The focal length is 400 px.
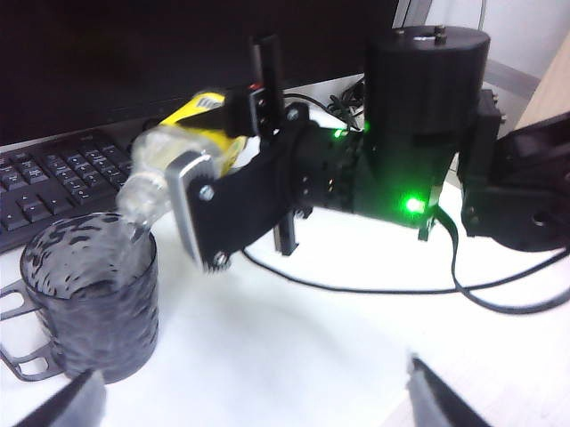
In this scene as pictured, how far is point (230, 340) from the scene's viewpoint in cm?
32.8

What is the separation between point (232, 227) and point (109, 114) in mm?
237

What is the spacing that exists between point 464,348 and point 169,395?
252 mm

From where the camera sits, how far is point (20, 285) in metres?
0.24

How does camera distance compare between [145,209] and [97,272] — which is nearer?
[145,209]

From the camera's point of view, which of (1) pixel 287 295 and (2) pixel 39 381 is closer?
(2) pixel 39 381

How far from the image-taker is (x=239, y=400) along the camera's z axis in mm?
293

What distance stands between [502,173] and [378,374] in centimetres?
19.3

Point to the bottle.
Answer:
(170, 160)

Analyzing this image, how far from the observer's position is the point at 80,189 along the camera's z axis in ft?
1.30

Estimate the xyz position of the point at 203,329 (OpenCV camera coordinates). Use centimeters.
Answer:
(-7.3, 9.4, 33.2)

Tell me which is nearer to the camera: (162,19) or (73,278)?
(73,278)

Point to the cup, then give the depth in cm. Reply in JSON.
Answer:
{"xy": [90, 303], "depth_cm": 23.0}

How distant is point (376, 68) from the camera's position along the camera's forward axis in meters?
0.20

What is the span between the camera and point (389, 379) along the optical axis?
12.84 inches

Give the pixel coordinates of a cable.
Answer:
(376,292)

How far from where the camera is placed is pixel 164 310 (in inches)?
13.37

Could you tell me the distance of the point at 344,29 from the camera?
0.53 meters

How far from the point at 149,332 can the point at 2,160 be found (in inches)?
10.44

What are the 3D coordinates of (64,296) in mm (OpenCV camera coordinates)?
(-168, 61, 299)
